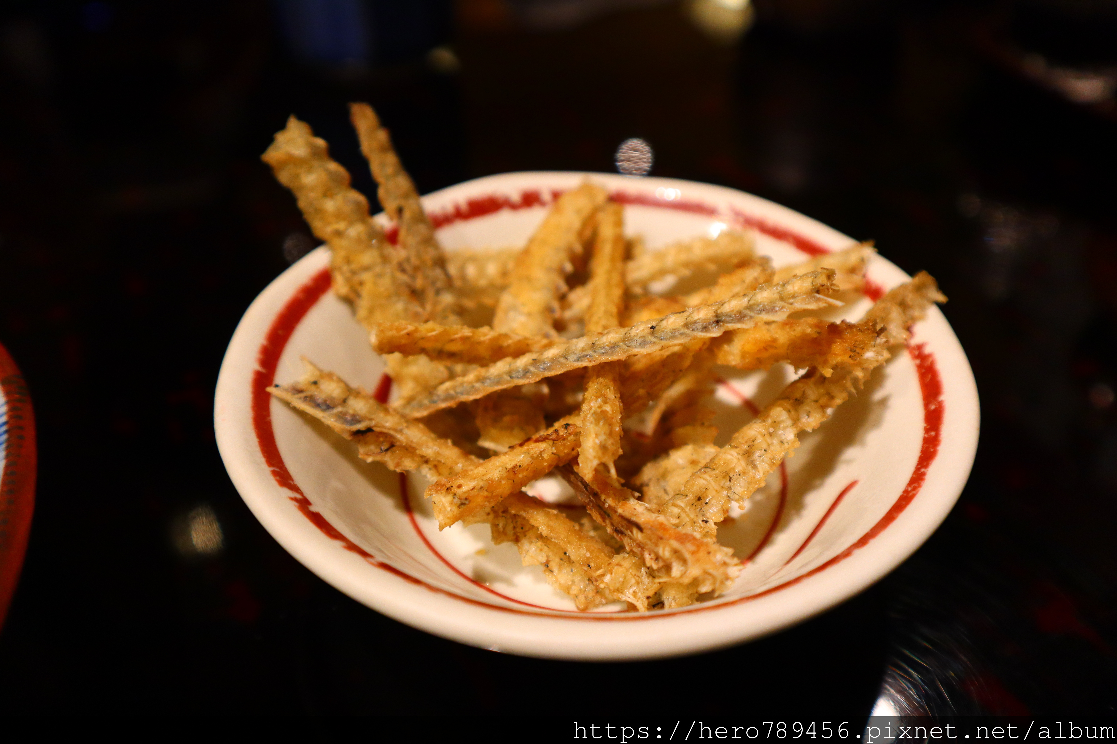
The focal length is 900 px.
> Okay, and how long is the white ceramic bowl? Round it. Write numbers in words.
fourteen centimetres
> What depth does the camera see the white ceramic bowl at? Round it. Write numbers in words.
eighteen centimetres
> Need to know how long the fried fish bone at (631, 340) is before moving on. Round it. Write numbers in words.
eight centimetres
